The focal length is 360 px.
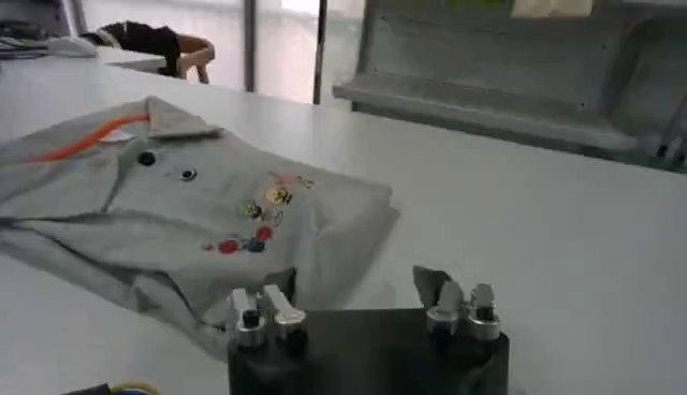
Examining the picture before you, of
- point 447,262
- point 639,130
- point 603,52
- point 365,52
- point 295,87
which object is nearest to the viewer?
point 447,262

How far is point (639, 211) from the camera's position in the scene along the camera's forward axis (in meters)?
0.384

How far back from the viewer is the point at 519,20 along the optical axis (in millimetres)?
1253

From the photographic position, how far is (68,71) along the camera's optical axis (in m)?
0.697

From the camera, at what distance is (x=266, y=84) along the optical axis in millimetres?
1941

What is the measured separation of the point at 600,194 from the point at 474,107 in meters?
0.739

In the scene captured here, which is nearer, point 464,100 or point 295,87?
point 464,100

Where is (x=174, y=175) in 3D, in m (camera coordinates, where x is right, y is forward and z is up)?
(-0.160, 0.328, 0.027)

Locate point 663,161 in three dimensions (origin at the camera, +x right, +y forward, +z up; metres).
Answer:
(0.801, 0.890, 0.108)

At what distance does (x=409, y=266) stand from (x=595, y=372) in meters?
0.122

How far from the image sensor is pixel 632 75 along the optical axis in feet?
3.758

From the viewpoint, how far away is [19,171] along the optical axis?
1.030 feet

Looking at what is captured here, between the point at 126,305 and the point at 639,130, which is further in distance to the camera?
the point at 639,130

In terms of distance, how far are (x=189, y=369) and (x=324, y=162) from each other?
27.7 centimetres

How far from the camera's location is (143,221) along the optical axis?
0.891ft

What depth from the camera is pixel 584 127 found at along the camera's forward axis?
3.369 ft

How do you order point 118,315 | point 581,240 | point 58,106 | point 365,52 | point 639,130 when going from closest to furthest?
1. point 118,315
2. point 581,240
3. point 58,106
4. point 639,130
5. point 365,52

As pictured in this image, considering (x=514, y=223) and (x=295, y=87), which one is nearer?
(x=514, y=223)

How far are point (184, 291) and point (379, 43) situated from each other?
4.684 ft

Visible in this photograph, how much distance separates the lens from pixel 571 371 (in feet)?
0.623

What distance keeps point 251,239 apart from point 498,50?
1.361 meters

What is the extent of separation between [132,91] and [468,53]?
1.174 meters

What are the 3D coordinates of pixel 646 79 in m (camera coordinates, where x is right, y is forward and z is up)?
(0.890, 1.047, 0.370)
